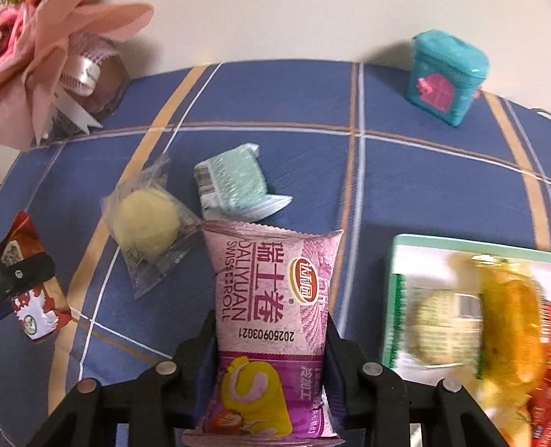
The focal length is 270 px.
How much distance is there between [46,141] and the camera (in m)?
0.354

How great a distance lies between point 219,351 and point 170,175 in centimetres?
20.5

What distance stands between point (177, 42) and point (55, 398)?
0.475 m

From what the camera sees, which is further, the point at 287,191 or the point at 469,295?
the point at 287,191

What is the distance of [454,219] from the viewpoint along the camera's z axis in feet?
0.629

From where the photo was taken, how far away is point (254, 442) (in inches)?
2.83

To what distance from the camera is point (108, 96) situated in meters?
0.331

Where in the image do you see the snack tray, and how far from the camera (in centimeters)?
(394, 287), 15.5 centimeters

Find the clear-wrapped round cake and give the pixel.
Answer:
(148, 223)

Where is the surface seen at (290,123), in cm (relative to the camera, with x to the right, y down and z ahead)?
(1.6, -10.1, 26.2)

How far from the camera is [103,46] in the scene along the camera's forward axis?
0.230m

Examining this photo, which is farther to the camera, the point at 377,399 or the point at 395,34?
the point at 395,34

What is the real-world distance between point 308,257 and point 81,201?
0.285 metres

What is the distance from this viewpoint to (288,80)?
30.3 cm

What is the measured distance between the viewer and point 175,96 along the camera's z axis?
32.3 cm

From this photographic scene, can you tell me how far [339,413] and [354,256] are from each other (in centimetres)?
13.4

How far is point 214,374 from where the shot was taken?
0.277 ft

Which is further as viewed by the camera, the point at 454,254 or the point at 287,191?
the point at 287,191

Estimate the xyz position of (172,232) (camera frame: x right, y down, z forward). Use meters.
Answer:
(-0.077, 0.006, 0.196)

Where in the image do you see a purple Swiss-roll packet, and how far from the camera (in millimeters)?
(272, 314), 91 millimeters
